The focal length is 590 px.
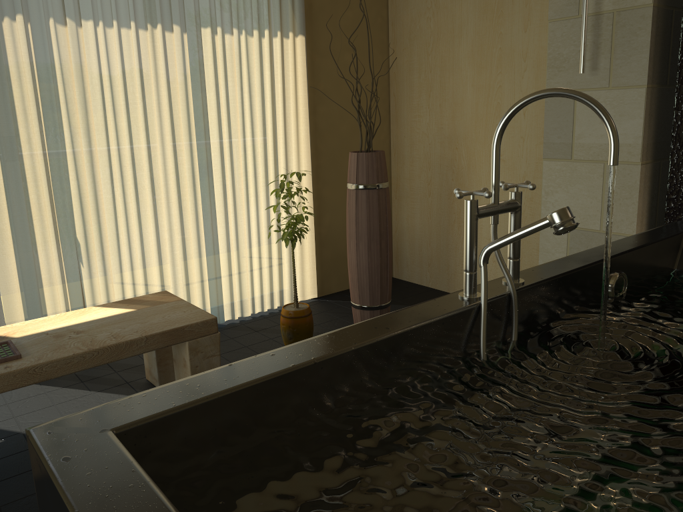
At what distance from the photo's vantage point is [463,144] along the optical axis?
3.57 m

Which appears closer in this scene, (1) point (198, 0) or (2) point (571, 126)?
(2) point (571, 126)

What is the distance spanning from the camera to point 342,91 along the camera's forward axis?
374 centimetres

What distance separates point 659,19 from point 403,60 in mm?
1735

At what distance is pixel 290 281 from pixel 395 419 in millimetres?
2648

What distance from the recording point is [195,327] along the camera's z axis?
2.29 meters

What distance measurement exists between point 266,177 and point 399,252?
1.20 m

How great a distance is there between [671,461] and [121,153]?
267cm

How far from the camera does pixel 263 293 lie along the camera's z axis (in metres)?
3.54

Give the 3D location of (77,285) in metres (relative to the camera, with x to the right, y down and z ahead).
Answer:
(-1.28, 0.18, 2.87)

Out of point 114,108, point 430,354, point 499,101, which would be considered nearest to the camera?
point 430,354

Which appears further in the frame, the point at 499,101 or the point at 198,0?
the point at 499,101

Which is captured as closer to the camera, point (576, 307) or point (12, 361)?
point (576, 307)

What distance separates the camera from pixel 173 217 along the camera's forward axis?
3.12 m

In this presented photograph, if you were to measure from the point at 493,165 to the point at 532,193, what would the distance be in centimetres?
204

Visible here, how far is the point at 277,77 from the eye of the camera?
3.38 meters

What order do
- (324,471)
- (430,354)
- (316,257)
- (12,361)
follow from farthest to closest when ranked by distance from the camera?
(316,257) > (12,361) > (430,354) > (324,471)

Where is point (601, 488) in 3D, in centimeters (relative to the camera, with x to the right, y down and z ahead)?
(37, 35, 85)

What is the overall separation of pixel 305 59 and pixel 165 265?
4.76ft

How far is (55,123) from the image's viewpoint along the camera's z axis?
2.71 metres

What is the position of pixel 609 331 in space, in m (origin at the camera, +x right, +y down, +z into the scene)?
(0.65, 0.21, 1.43)

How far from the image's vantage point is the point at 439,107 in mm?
3671

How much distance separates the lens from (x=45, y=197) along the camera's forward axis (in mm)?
2735
